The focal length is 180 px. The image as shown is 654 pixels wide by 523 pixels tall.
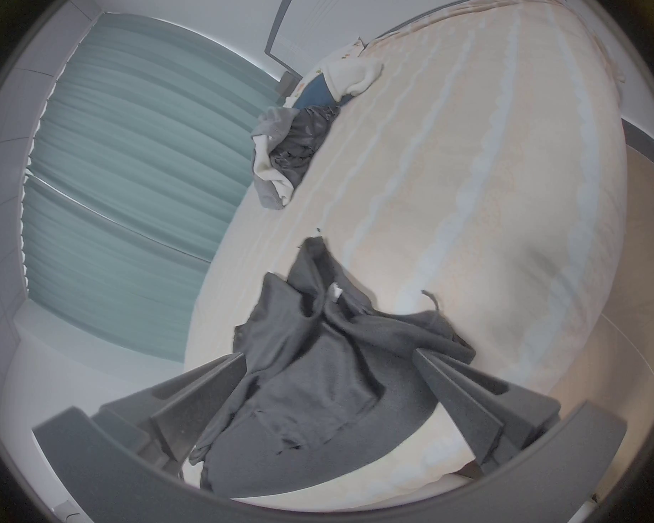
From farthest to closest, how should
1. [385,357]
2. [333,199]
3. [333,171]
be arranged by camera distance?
[333,171] → [333,199] → [385,357]

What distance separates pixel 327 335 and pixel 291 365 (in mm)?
54

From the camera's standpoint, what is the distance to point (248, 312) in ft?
1.043

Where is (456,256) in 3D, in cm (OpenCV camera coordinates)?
(8.0, -0.3, 10.1)

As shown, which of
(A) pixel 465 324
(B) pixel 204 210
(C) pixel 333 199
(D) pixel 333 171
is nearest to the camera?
(A) pixel 465 324

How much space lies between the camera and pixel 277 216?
1.271ft

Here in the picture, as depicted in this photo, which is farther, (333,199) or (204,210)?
(204,210)

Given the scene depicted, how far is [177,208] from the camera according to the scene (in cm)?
125.9

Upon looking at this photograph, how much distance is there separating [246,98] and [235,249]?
1.415 metres

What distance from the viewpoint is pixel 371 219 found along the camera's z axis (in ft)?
0.557

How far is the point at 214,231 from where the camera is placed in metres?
1.497

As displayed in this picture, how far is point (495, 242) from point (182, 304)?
227.8 cm

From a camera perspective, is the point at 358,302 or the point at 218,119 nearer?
the point at 358,302

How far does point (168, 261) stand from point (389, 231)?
6.459ft

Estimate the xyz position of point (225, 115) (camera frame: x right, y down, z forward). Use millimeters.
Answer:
(-807, -1172, 1116)

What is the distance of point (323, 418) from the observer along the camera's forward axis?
114 mm

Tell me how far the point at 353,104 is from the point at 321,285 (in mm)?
418

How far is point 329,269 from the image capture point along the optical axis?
0.594 feet

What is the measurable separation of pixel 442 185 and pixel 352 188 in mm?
111

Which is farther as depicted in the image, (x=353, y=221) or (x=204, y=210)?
(x=204, y=210)

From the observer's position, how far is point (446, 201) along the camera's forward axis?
0.381 ft

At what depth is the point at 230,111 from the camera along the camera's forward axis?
1122mm

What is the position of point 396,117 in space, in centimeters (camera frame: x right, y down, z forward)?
(9.3, -19.1, 19.8)
